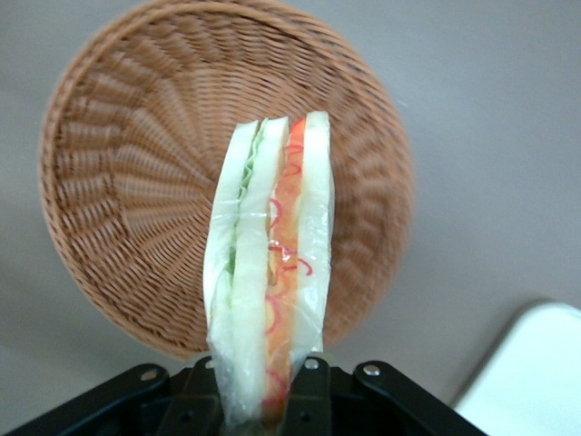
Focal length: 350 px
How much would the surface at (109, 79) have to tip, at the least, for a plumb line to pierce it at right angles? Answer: around 59 deg
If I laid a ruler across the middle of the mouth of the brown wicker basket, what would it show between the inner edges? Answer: around 268 mm
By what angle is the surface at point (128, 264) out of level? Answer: around 57 deg
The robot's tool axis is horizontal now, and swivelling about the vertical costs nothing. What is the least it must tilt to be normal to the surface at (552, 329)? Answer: around 89 deg
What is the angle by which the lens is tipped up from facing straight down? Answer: around 15 deg
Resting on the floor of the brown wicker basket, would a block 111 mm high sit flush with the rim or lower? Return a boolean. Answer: false
